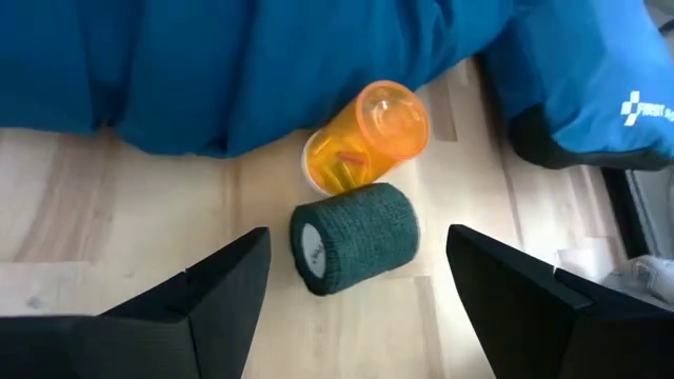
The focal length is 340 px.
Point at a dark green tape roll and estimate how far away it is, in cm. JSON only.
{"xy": [353, 251], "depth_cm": 14.9}
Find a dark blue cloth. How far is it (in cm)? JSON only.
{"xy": [242, 62], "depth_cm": 12.7}
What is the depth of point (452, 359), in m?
0.21
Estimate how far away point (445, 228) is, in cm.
23.3
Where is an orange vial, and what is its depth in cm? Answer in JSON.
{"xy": [369, 135], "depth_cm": 14.7}
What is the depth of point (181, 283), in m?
0.07
